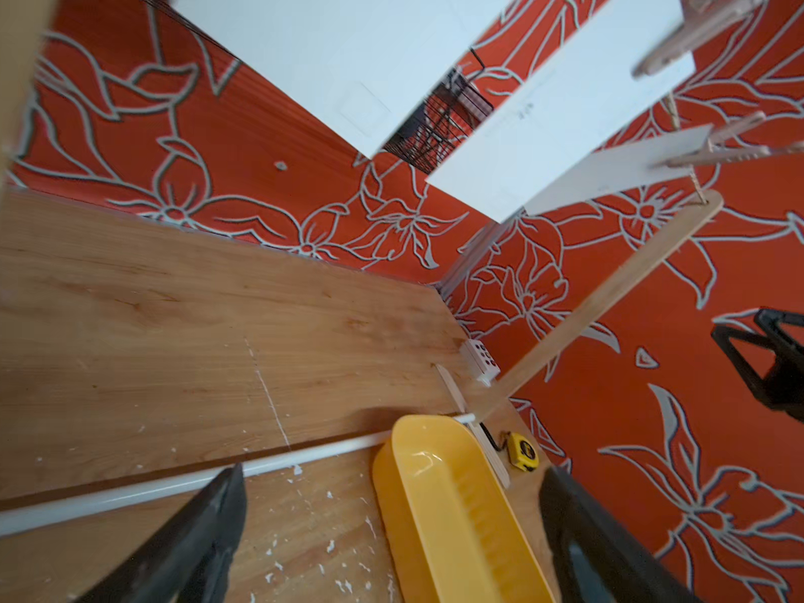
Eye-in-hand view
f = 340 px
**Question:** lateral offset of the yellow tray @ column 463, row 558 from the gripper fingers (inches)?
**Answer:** Right by 3.3 inches

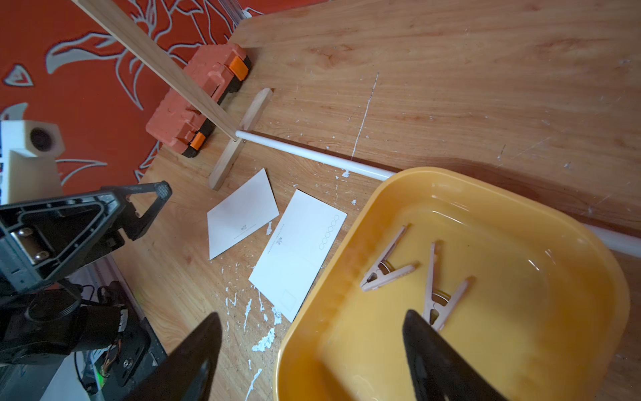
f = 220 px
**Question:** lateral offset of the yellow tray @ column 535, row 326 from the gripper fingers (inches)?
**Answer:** Right by 7.0 inches

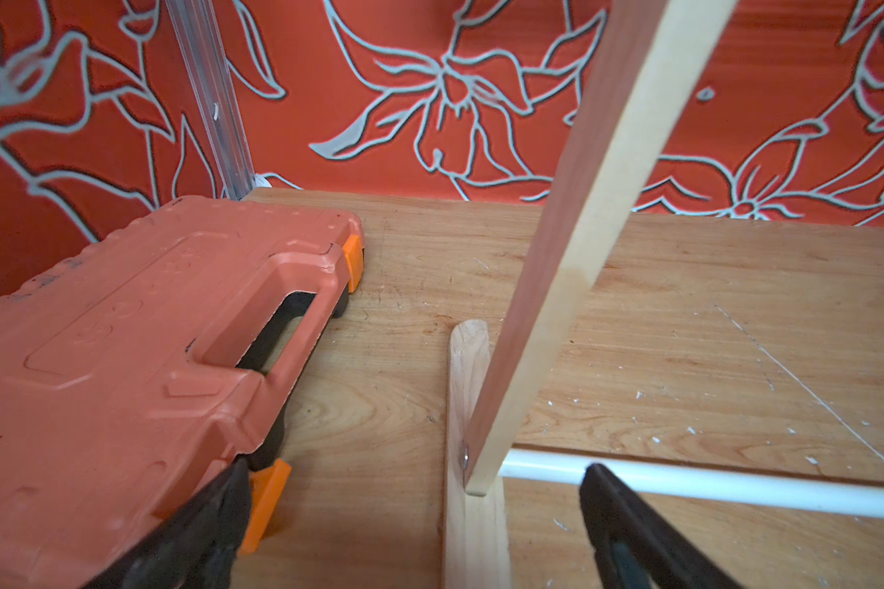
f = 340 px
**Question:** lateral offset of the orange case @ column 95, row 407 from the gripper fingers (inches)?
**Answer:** Left by 5.6 inches

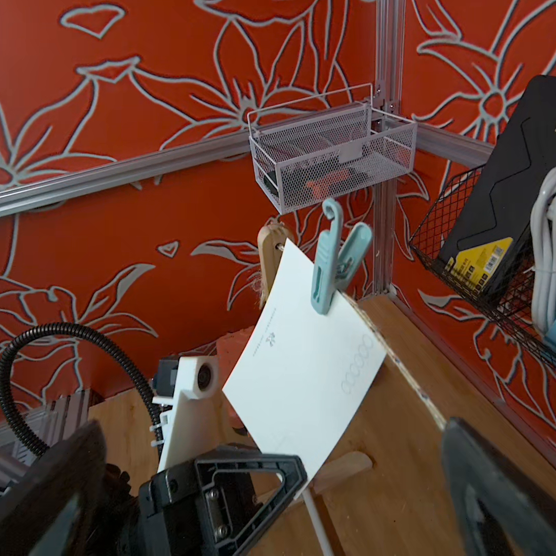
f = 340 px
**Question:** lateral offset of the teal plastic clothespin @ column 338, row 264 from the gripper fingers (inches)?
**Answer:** Right by 1.4 inches

